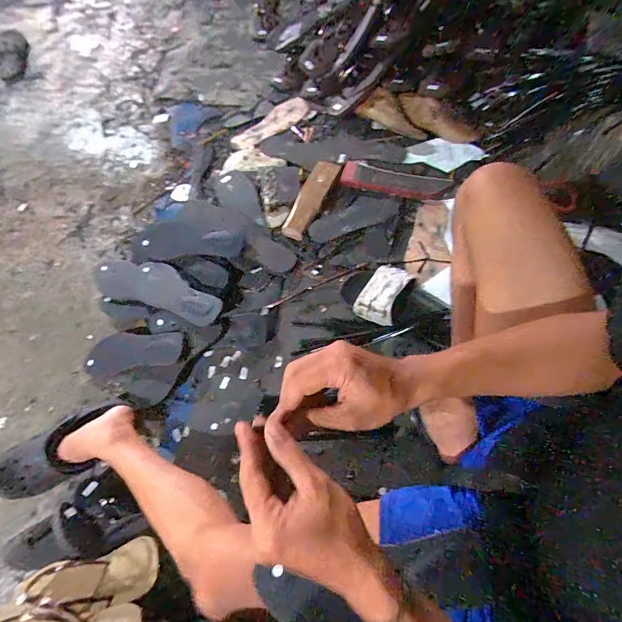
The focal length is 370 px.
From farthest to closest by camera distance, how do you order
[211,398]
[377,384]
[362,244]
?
[362,244], [211,398], [377,384]

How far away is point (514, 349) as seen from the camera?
0.38 meters

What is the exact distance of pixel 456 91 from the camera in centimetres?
79.1

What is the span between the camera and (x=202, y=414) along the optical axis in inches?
27.39

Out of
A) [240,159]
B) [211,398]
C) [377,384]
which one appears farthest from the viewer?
[240,159]

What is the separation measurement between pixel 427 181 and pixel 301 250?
1.078ft

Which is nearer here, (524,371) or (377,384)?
(377,384)

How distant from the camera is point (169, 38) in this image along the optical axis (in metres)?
1.19

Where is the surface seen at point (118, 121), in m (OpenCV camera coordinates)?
(-0.562, -0.553, 1.077)

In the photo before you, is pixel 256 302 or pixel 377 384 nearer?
pixel 377 384

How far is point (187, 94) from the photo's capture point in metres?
1.08

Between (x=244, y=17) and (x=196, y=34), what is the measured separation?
0.582ft

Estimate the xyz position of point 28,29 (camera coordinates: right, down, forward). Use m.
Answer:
(-0.993, -0.988, 1.299)

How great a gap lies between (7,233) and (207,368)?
28.20 inches

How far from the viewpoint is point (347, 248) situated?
774mm

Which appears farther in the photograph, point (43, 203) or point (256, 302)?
point (43, 203)

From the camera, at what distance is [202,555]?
44.6 centimetres

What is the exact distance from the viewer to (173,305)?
766 mm

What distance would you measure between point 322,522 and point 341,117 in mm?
945

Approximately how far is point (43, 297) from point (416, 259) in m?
0.85

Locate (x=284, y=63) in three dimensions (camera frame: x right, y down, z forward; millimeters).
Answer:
(-76, -690, 1045)

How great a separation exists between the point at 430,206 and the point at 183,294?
562 millimetres

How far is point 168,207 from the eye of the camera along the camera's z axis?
2.991 feet
